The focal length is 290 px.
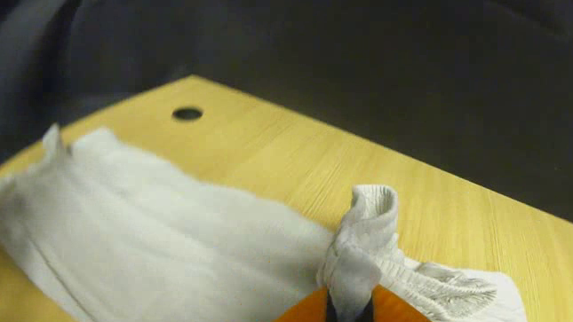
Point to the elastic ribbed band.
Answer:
(370, 227)

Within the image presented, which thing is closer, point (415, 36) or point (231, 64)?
point (415, 36)

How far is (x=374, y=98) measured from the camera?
40.2cm

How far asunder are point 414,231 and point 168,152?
0.36m

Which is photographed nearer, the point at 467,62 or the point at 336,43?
the point at 467,62

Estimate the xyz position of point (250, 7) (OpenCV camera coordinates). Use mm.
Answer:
(-69, -269, 386)

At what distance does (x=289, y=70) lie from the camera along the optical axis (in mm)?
439

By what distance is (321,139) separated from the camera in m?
0.46

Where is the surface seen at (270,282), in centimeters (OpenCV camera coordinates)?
(-1.8, 11.5, 22.2)

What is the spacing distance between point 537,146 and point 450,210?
18.5 centimetres

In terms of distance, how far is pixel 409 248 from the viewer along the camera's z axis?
0.28 meters

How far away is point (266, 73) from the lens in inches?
18.24

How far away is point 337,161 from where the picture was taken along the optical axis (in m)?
0.42

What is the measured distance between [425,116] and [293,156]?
0.21 meters

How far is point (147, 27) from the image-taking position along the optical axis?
0.47m

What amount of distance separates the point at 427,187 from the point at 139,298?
40.0 cm

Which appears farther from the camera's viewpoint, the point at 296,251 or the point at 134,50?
the point at 134,50

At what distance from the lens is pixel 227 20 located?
16.55 inches
